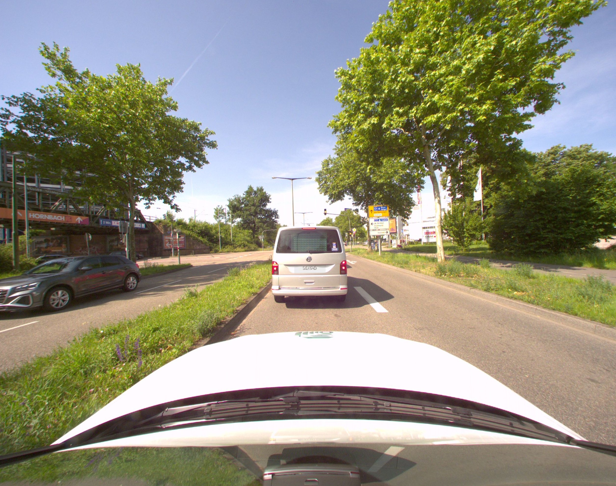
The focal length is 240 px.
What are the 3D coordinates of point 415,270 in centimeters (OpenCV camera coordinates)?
(496, 123, 1087)

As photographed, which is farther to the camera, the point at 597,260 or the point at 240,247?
the point at 240,247

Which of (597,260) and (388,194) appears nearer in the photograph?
(597,260)

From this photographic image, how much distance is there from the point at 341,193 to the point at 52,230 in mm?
43915

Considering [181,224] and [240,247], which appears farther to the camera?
[240,247]

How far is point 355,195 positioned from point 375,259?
929 centimetres

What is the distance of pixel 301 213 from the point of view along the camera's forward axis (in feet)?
223

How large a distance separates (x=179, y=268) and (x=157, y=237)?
108ft

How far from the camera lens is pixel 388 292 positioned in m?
7.11

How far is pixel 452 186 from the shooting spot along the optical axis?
1510cm

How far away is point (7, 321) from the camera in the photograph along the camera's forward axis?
19.2 feet

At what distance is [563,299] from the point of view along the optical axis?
484 centimetres

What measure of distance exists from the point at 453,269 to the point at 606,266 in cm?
750

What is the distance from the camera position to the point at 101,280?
311 inches

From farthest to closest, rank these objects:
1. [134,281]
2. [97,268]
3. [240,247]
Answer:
1. [240,247]
2. [134,281]
3. [97,268]

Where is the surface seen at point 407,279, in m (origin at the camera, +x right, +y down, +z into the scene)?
(4.08, 1.46, 9.73)

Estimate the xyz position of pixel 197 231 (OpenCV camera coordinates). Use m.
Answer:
(-23.58, -2.50, 51.14)

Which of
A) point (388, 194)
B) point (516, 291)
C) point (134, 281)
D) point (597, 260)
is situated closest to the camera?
point (516, 291)

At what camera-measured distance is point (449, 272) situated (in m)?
9.08

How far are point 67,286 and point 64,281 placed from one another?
177mm

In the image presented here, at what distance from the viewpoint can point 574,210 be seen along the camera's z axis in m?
13.1

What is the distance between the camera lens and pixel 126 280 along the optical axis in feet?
29.5

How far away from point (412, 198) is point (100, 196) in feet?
86.2
